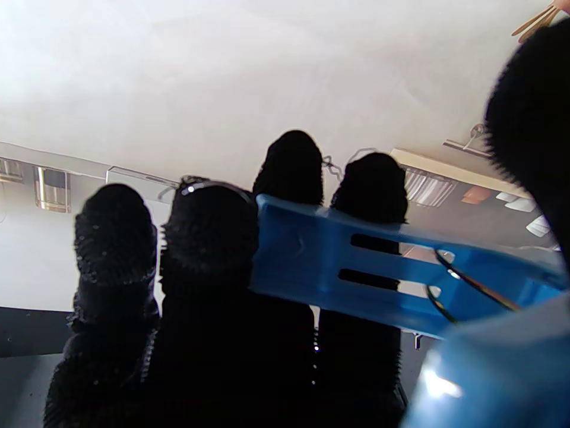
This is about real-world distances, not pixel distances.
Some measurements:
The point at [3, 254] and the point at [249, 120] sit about 67.7 cm from each other.
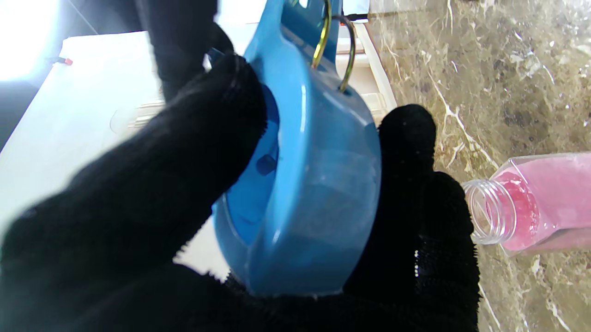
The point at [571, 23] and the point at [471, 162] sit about 20.2 cm from each other.
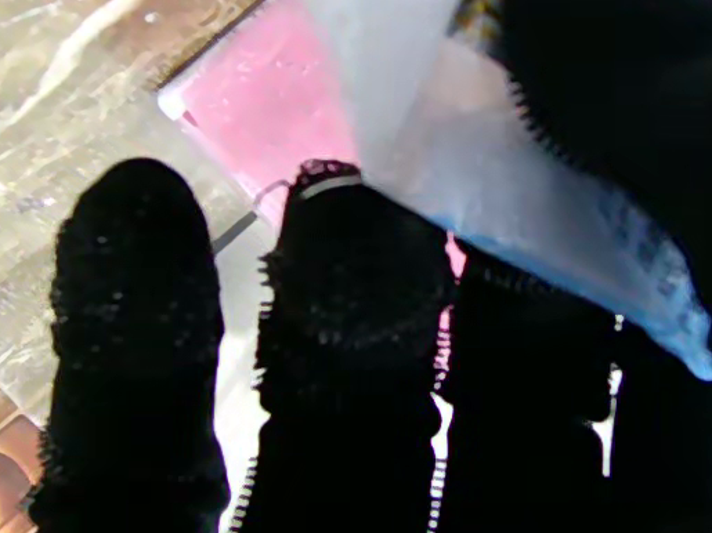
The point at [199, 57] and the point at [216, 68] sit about 0.5 cm from each other.
